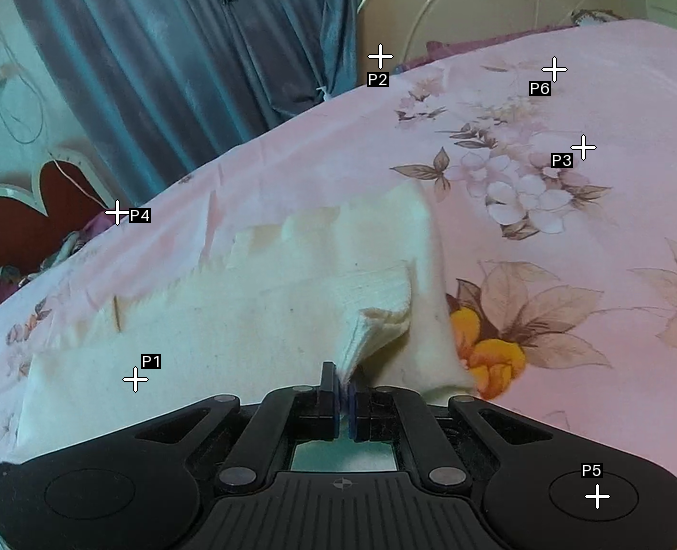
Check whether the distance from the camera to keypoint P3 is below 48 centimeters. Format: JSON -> {"result": true}
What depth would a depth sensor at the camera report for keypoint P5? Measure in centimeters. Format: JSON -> {"result_cm": 4.0}
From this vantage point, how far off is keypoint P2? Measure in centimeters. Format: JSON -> {"result_cm": 131.3}
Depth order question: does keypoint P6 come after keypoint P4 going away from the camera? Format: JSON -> {"result": false}
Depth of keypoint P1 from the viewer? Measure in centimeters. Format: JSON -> {"result_cm": 20.6}
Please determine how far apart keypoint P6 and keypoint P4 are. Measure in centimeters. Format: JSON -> {"result_cm": 171.1}
